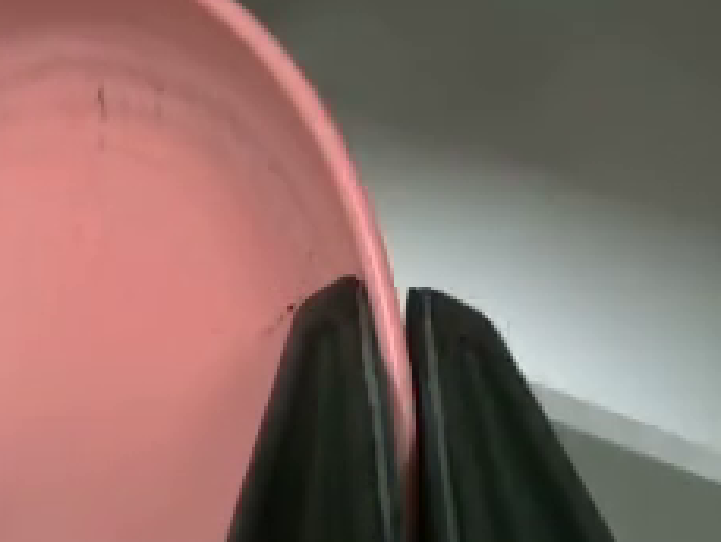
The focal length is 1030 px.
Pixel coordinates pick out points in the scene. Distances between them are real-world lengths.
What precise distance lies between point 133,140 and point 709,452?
18.8cm

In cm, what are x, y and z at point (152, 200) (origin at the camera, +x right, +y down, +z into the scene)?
(-3.3, -1.1, 16.2)

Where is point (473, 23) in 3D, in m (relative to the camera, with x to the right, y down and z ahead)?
(0.044, -0.096, 0.411)

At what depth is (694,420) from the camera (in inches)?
11.32

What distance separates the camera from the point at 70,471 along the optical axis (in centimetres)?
16.4

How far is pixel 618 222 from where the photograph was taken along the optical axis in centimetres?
33.9

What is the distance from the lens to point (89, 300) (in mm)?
167

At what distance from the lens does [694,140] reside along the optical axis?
36.5 cm

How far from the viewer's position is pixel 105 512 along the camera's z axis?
0.159 meters

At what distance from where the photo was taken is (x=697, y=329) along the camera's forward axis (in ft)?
1.014

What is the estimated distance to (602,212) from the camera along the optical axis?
34.3 cm

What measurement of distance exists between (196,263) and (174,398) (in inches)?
0.83

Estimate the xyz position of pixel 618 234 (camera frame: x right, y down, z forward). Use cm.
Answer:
(8.3, -1.1, 33.6)

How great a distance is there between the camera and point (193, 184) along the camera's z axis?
15.7 cm
